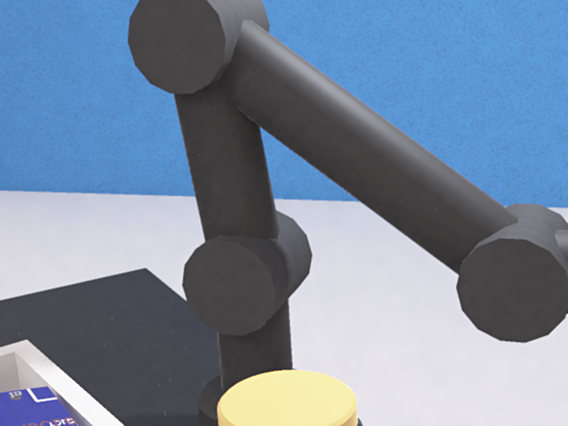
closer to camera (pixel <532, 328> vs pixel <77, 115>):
Pixel <532, 328>
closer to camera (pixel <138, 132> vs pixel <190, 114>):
Pixel <190, 114>
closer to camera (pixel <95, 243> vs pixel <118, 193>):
Pixel <95, 243>
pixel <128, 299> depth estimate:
3.5 feet
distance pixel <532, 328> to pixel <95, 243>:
9.8 feet
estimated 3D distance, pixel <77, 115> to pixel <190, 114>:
11.6 feet
